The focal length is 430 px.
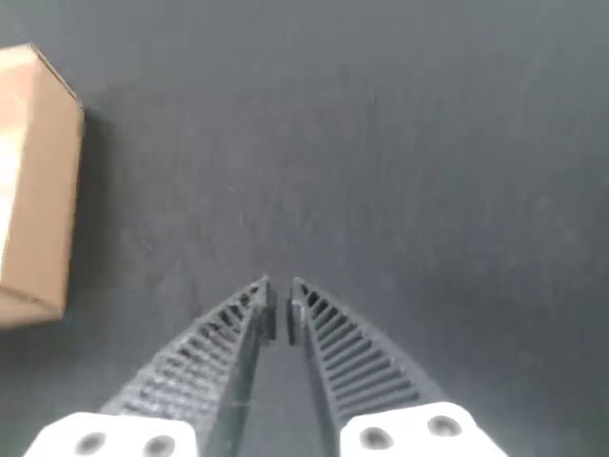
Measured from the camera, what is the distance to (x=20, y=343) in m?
0.224

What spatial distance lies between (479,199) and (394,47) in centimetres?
11.2

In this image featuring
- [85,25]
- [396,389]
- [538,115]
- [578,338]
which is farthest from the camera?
[85,25]

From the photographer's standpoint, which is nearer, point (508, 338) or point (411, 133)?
point (508, 338)

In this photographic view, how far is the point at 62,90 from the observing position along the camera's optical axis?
0.849 feet

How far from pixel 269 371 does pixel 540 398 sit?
0.386 feet

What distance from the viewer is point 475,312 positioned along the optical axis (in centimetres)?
20.1

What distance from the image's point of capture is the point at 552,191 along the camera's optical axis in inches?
8.59

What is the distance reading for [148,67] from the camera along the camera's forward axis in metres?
0.288

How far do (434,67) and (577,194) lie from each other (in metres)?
0.106

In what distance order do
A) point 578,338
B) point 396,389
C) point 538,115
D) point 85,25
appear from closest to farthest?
point 396,389 → point 578,338 → point 538,115 → point 85,25

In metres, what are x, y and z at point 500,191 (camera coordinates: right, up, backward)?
(0.103, 0.016, -0.222)

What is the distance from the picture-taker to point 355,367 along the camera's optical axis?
0.312 feet

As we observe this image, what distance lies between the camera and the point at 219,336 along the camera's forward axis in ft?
0.344

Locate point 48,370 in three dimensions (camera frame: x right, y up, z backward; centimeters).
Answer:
(-12.6, -7.4, -21.6)

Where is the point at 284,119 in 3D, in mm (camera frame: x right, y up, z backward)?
(-9, 62, -258)

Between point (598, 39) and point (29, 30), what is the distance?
1.250 ft

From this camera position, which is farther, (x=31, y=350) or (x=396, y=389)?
(x=31, y=350)

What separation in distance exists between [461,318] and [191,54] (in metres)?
0.231

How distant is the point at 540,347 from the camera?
0.191 m

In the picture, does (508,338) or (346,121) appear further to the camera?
(346,121)

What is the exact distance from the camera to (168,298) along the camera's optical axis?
8.78 inches

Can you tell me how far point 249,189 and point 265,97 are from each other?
64 mm
